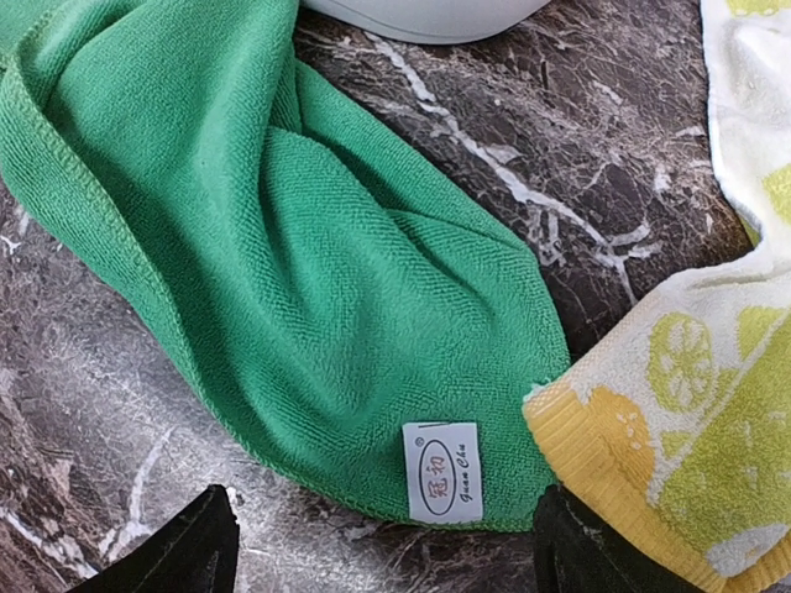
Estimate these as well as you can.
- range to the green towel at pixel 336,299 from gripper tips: 6.6 centimetres
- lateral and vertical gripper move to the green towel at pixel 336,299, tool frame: left 1.5 centimetres, up 3.0 centimetres
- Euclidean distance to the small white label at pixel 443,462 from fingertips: 4.4 centimetres
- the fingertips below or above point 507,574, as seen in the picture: above
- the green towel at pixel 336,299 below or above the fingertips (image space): above
